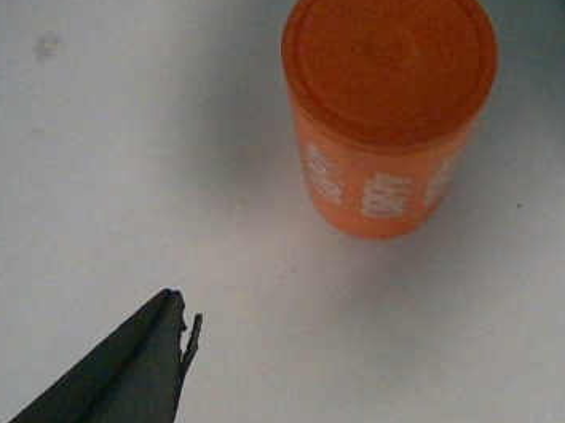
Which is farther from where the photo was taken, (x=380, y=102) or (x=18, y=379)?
(x=18, y=379)

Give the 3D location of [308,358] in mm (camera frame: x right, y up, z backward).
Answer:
(8, -43, -192)

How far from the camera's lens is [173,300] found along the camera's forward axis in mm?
101

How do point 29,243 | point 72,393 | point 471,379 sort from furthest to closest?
point 29,243 → point 471,379 → point 72,393

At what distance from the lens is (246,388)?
19.1cm

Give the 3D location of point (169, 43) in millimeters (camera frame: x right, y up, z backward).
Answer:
(-38, 58, -222)

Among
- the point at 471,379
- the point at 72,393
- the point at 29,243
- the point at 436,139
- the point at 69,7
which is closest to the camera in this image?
the point at 72,393

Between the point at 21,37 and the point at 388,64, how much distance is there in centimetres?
15.1

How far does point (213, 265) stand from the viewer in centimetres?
20.1

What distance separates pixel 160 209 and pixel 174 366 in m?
0.109

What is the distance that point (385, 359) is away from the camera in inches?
7.49

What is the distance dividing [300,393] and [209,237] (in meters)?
0.054

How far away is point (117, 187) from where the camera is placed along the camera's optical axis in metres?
0.210

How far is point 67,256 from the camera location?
0.205 m

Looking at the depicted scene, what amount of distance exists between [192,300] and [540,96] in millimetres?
134

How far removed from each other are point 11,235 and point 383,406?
125mm

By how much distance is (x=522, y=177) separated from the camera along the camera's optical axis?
0.663 feet

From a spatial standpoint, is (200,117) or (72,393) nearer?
(72,393)

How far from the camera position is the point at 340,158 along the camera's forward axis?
13.8 cm

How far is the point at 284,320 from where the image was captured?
0.195m

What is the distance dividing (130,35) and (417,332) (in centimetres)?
13.9

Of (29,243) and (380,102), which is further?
(29,243)

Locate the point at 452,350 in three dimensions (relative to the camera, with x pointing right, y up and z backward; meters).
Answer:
(0.051, -0.041, -0.189)
